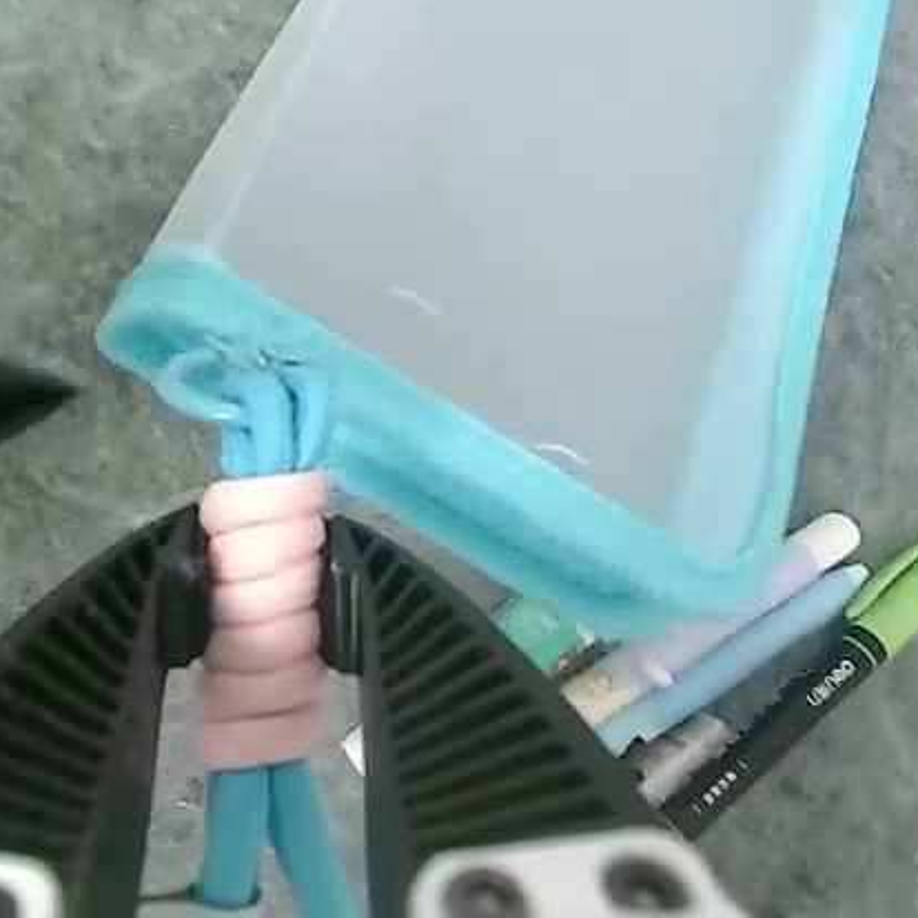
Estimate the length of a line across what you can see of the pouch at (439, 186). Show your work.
Physical size ≈ 16.9 cm
Edge pixels: (213, 141), (832, 266)
Size in the image = sqrt((832 - 213)^2 + (266 - 141)^2) = 631 px
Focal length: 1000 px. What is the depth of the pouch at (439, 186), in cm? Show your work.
Depth = focal length * physical size / size in the image = 1000 * 16.9 / 631 = 26.8 cm
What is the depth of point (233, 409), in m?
0.133
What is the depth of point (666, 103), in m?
0.276
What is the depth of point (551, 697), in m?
0.096
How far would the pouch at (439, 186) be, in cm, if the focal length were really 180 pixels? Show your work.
Depth = focal length * physical size / size in the image = 180 * 16.9 / 631 = 4.8 cm
